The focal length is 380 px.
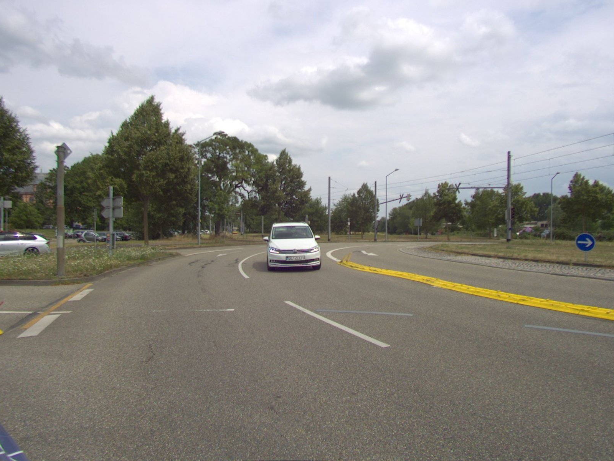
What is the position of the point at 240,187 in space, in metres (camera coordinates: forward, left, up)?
(51.34, 9.11, 5.64)

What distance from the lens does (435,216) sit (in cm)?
6145

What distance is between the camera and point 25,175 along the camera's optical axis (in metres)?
27.4

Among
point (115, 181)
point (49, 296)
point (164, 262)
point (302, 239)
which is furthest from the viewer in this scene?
point (115, 181)

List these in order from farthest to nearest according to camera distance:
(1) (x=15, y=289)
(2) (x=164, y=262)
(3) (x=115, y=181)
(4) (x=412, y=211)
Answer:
(4) (x=412, y=211) → (3) (x=115, y=181) → (2) (x=164, y=262) → (1) (x=15, y=289)

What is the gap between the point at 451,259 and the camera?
18.5 m

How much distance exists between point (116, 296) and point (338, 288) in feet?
18.0

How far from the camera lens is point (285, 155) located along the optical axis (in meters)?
48.7

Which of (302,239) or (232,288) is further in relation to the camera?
(302,239)

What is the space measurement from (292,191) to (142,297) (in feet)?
132

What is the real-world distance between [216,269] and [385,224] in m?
44.6

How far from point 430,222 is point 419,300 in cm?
5796

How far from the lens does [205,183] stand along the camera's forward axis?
49.3m

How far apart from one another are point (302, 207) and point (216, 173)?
13600mm

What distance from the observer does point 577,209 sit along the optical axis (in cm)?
5947

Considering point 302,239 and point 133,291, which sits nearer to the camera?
point 133,291

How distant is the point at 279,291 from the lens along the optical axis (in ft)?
31.5

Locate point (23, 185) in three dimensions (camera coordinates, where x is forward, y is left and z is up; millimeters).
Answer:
(28691, 22049, 3380)

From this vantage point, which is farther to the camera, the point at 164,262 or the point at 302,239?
the point at 164,262

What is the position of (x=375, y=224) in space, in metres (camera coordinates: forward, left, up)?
(56.65, -9.98, 0.93)

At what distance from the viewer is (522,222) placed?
63.0 metres

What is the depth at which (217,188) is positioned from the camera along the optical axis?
48760mm

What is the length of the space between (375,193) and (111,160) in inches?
1455
